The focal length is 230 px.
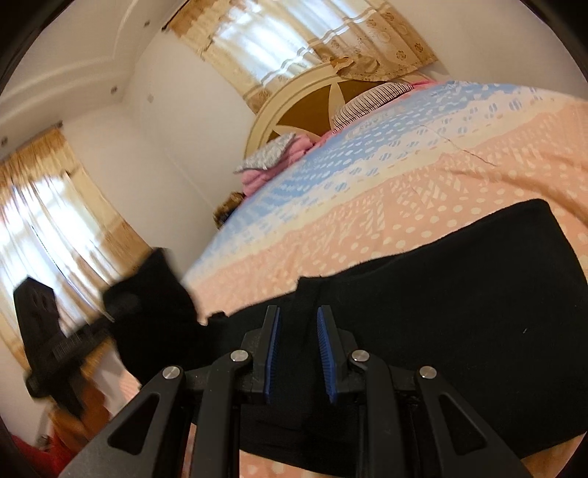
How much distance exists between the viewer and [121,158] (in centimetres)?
156.6

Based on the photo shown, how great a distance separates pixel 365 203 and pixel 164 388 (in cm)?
31.7

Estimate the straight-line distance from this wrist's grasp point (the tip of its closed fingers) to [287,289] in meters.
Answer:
0.122

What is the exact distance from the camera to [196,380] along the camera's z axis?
0.212 feet

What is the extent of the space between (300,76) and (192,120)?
1.143m

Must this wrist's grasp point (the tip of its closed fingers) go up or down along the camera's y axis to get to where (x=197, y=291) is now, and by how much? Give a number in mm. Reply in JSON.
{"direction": "down", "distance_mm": 77}

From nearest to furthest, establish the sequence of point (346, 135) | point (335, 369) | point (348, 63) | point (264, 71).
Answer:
point (335, 369) < point (346, 135) < point (348, 63) < point (264, 71)

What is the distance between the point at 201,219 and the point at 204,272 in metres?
1.647

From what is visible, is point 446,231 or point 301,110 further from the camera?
point 301,110

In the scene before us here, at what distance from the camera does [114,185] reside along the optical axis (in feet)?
4.808

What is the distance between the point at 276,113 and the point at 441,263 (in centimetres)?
185.9

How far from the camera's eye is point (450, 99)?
16.70 inches

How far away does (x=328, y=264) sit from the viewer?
0.234 meters

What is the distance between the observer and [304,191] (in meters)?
0.625

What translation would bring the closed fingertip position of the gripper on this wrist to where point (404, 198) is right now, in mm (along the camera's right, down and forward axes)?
(129, -102, 117)

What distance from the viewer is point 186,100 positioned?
64.81 inches

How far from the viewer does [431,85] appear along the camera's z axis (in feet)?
2.551

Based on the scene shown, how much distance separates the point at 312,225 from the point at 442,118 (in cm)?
40.0

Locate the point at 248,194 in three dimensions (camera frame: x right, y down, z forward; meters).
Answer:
(-0.340, -0.408, 1.547)

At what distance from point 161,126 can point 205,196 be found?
987mm

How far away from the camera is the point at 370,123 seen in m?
0.840

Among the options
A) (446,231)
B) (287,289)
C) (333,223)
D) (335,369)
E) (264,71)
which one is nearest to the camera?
(335,369)

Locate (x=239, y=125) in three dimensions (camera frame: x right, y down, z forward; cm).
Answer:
(-51.4, -112.8, 175.0)

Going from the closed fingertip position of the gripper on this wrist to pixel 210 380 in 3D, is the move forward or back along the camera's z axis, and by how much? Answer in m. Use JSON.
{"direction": "back", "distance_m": 0.068}

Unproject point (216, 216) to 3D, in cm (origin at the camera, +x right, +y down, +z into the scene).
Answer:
(-71.9, -31.9, 193.2)

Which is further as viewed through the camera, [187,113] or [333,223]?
[187,113]

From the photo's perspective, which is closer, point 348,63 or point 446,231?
point 446,231
